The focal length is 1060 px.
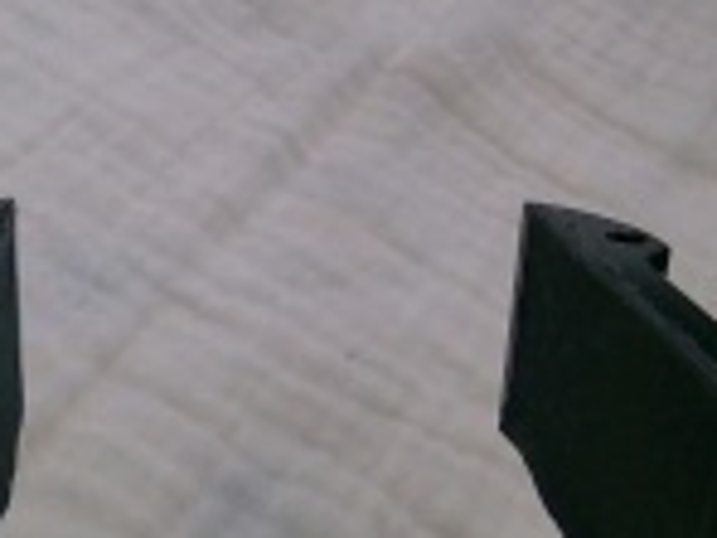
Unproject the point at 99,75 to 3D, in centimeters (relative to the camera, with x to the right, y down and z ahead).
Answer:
(-5.1, -3.8, 20.2)

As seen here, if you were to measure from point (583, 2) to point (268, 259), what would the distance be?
0.361 feet

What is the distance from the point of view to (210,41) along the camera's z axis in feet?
0.705

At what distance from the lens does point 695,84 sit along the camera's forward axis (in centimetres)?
24.2

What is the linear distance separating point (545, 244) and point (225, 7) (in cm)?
14.0

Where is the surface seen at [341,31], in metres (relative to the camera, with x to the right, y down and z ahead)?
(-0.004, -0.051, 0.226)

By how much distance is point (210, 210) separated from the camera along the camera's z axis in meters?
0.189

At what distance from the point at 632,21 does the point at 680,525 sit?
0.189 meters

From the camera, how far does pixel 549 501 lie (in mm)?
100

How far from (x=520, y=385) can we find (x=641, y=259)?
0.059 ft

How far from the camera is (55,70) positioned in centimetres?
20.0

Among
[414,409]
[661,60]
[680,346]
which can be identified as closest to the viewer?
[680,346]

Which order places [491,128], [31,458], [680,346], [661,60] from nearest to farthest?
1. [680,346]
2. [31,458]
3. [491,128]
4. [661,60]

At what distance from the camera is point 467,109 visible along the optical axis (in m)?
0.220

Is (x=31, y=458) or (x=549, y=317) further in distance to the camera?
(x=31, y=458)

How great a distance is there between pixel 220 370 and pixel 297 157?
50 mm

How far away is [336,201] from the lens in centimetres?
19.7

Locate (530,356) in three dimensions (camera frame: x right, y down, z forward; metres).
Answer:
(0.015, 0.008, 0.104)

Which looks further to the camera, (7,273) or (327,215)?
(327,215)

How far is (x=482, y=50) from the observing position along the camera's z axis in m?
0.233

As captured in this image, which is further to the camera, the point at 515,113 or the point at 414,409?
the point at 515,113

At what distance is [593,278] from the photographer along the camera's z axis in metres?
0.093

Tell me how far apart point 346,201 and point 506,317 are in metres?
0.035
